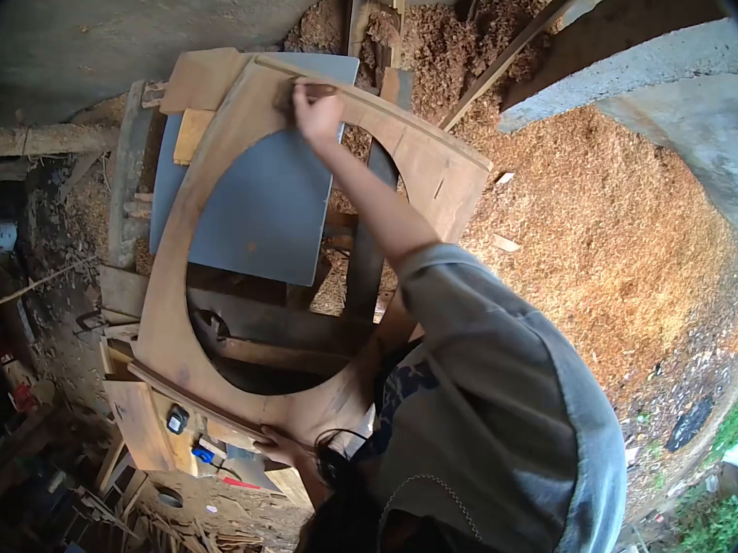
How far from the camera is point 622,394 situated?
1.424 metres

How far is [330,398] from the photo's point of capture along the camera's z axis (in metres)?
0.551

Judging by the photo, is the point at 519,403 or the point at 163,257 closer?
the point at 519,403

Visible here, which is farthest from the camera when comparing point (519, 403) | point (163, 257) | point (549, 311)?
point (549, 311)

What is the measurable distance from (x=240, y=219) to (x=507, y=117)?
0.766 m

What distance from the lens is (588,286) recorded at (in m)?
1.205

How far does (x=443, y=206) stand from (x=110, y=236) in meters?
0.800

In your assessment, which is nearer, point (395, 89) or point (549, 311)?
point (395, 89)

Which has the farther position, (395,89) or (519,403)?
(395,89)

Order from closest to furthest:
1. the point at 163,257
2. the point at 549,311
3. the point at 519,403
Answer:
the point at 519,403 < the point at 163,257 < the point at 549,311

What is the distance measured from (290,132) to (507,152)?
2.612 feet

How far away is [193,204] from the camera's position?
1.507 feet

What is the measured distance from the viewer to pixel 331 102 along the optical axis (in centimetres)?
37.0

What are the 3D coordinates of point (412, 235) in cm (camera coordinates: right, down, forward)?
(4.8, -4.5, 32.7)

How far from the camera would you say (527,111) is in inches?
24.33

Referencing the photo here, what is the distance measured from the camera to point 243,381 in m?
0.529

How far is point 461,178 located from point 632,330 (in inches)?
69.73

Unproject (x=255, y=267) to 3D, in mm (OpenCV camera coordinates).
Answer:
(-217, -19, 544)

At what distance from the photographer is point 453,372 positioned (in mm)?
224

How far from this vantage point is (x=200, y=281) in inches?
25.49

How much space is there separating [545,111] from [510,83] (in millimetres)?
118

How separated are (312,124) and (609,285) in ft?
5.328

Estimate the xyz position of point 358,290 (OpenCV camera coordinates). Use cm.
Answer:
(-2.2, 2.8, 59.0)
